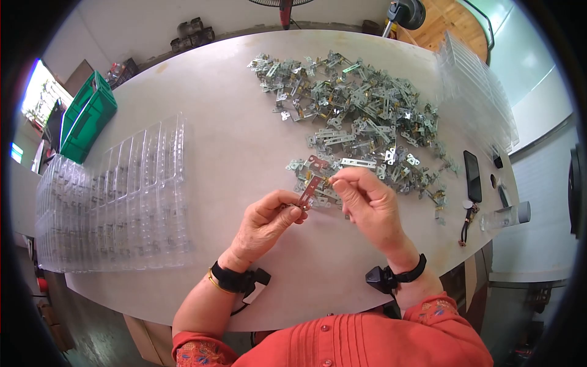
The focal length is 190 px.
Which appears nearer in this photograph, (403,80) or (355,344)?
(355,344)

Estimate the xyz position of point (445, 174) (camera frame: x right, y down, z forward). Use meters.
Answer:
(0.419, -0.046, 0.409)

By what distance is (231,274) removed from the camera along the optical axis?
271mm

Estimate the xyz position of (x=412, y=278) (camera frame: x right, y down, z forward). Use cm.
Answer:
(19.8, 15.0, 25.3)

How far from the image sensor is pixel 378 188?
230 millimetres

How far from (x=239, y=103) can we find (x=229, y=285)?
0.416 m

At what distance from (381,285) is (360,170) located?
0.211 metres

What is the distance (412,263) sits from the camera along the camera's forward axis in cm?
24.1

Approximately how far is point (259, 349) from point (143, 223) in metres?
0.347

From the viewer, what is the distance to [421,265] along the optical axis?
25.1 cm

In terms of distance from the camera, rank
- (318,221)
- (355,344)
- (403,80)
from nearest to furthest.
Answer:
(355,344), (318,221), (403,80)

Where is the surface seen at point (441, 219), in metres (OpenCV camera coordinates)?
(0.352, 0.070, 0.356)

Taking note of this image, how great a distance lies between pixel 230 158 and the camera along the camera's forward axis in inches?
15.50

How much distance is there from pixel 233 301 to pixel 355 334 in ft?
0.714

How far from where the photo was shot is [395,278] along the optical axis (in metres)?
0.265

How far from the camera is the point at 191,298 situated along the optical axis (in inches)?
9.81

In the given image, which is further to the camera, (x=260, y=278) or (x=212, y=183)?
(x=212, y=183)

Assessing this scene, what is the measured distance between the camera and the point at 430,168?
404 millimetres

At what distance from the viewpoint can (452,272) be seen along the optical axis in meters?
0.686

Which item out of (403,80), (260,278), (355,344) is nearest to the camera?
(355,344)

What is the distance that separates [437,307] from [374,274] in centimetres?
14.7

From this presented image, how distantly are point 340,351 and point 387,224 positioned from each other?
18.9 cm

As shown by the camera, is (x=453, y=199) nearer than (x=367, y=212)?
No
